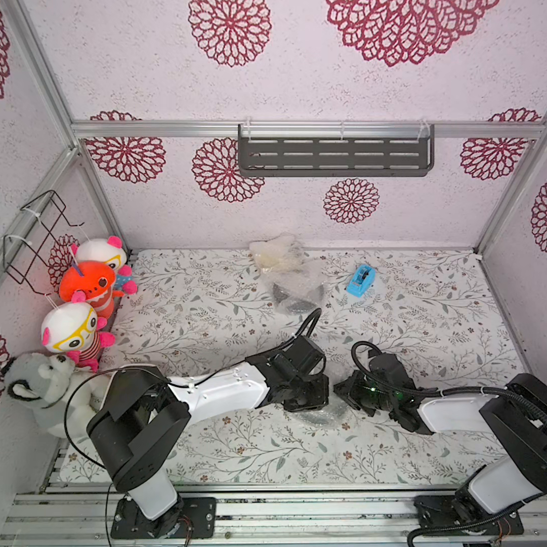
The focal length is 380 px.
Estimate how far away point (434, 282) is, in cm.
116.1
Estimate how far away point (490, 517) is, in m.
0.63
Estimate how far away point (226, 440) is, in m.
0.86
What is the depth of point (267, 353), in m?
0.73
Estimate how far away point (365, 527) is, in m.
0.75
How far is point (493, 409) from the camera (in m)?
0.50
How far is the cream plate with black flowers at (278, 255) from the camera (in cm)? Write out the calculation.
True span ~ 15.5 cm
Edges: (255, 261), (302, 249)
Span in pixels = sqrt((302 - 255)**2 + (261 - 249)**2) = 49 px
Depth = focal length * true span / span in pixels = 380 * 15.5 / 49 = 120.2 cm
